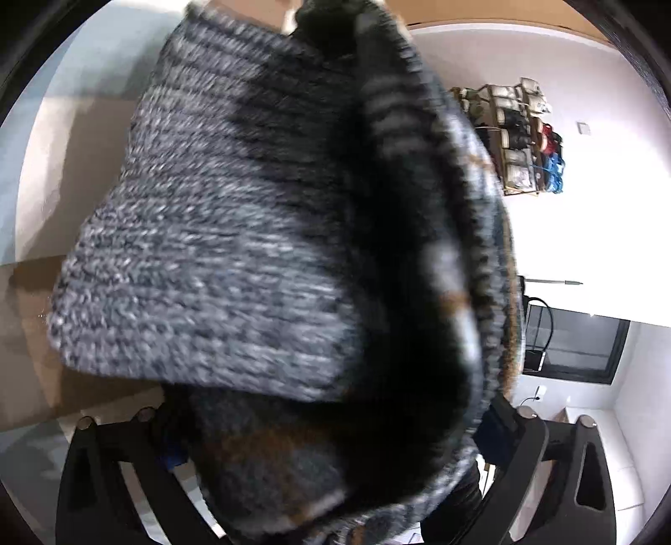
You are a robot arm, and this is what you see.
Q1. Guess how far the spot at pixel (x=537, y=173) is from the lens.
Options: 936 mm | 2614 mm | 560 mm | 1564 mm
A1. 936 mm

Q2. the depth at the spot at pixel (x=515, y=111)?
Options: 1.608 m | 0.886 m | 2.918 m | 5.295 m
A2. 0.886 m

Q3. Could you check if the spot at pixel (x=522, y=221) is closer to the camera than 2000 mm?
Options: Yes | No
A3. Yes

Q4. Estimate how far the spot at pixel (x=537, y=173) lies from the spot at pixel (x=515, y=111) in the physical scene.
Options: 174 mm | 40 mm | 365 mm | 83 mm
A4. 365 mm

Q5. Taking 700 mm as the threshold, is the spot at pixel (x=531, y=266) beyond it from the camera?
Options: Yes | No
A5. Yes

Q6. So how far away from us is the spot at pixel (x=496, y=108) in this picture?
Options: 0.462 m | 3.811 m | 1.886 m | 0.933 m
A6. 0.933 m

